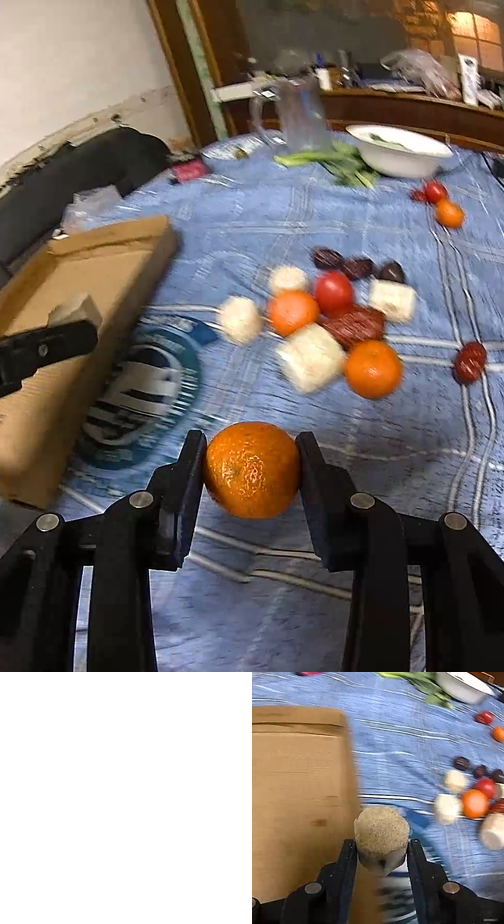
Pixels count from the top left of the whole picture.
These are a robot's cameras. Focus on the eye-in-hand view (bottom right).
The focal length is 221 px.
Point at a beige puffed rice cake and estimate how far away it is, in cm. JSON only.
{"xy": [381, 839], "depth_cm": 11.3}
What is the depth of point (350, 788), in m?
0.23
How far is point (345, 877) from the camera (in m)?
0.09
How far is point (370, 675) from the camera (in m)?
0.45
